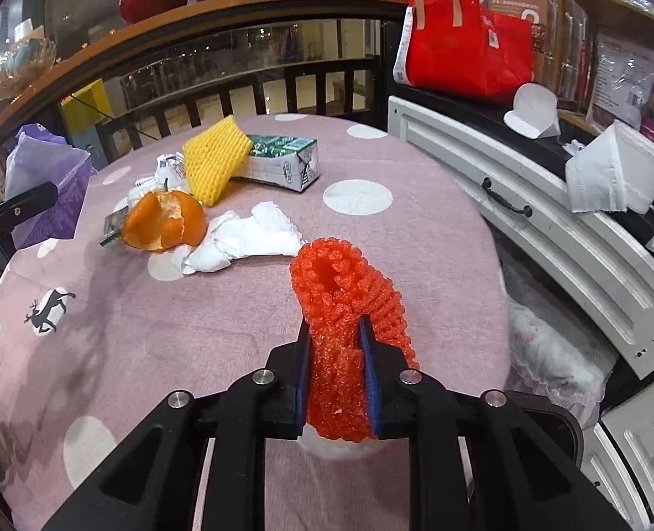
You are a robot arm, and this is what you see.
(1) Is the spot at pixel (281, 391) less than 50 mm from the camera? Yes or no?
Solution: No
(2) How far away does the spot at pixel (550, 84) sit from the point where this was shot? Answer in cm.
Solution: 39.5 cm
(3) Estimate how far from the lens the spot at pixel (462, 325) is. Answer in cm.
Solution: 16.6 cm
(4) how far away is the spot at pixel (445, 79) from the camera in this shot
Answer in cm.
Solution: 43.9 cm
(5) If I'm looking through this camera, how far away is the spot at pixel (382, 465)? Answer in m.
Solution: 0.114 m
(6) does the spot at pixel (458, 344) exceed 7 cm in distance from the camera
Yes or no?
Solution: Yes
